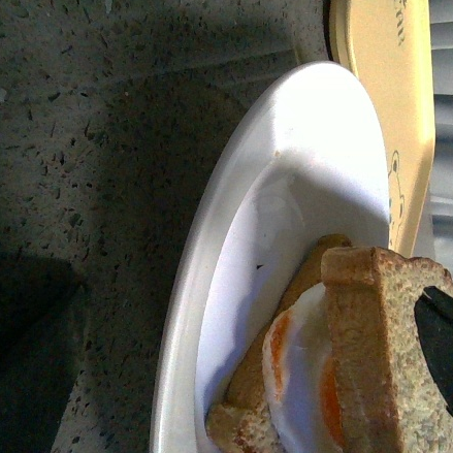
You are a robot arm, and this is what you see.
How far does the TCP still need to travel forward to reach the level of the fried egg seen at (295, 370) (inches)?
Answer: 0.9 in
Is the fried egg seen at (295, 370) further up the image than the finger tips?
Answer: No
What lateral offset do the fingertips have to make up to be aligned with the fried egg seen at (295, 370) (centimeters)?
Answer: Right: 2.2 cm
